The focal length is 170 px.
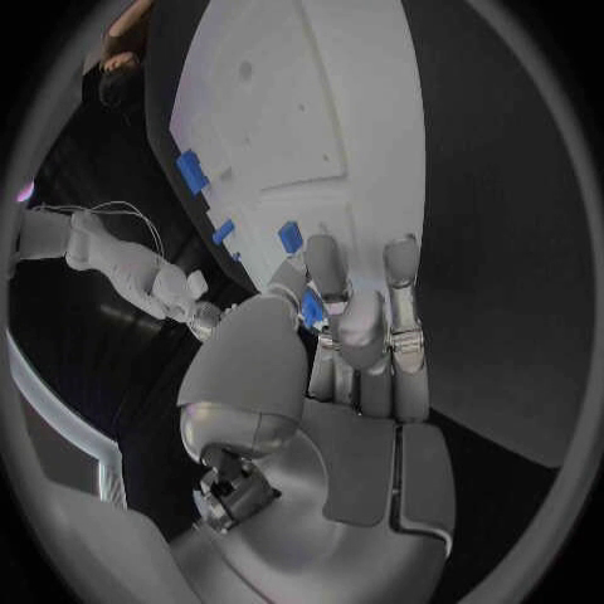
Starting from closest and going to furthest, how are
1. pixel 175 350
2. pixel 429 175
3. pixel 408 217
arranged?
pixel 429 175, pixel 408 217, pixel 175 350

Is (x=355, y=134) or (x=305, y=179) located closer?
(x=355, y=134)

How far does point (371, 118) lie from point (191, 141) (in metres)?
0.275

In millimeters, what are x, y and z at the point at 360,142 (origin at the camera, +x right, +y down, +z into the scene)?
(35, -81, 88)

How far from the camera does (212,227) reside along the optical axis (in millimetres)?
418

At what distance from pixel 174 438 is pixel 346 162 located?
1353 millimetres

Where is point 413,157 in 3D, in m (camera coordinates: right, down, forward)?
(0.063, -0.067, 0.075)

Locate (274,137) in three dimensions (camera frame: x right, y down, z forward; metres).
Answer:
(-0.025, -0.106, 0.114)

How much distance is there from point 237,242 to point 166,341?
1.483 metres

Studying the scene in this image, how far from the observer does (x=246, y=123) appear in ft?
0.394

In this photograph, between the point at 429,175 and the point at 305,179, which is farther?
the point at 305,179

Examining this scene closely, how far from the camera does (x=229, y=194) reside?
225 millimetres

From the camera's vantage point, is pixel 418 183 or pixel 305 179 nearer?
pixel 418 183

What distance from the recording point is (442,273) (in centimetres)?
10.6

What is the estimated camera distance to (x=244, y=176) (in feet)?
0.577

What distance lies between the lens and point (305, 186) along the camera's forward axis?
0.138 m

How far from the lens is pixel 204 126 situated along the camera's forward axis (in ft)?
0.502

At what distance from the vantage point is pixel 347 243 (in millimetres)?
140

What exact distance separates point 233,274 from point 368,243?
57.9 centimetres

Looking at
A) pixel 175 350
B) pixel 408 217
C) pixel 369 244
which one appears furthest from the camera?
pixel 175 350

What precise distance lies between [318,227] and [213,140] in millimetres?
169

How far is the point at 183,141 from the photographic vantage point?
206mm

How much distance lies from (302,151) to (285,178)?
31 mm
